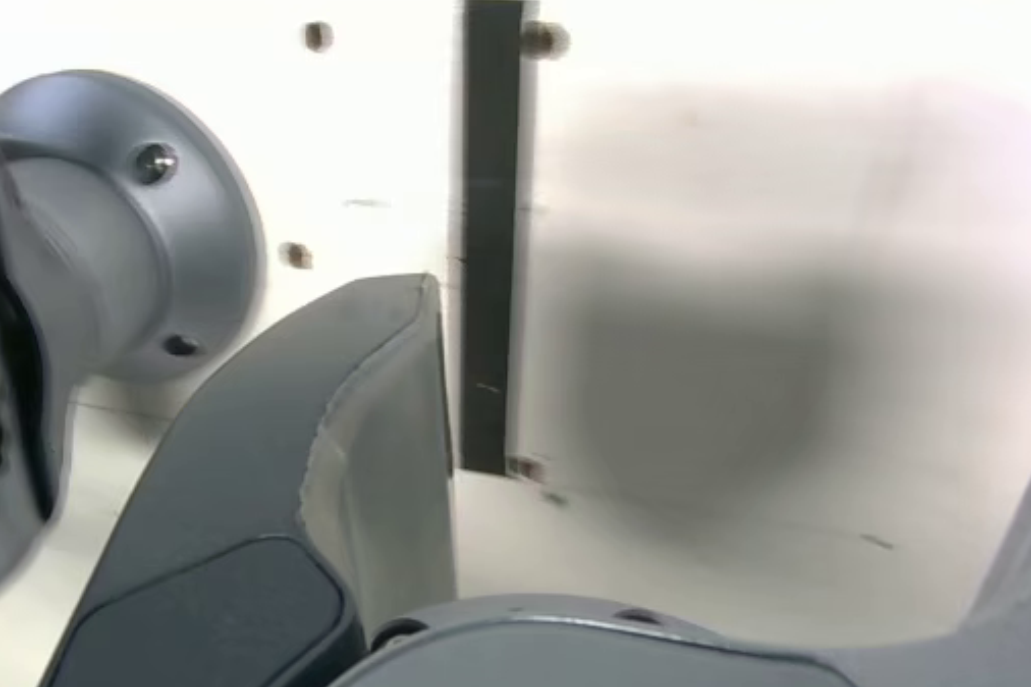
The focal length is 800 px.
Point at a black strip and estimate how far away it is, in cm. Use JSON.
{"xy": [498, 121], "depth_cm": 21.8}
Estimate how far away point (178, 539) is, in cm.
7.6
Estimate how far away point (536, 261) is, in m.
0.23
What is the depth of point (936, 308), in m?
0.21
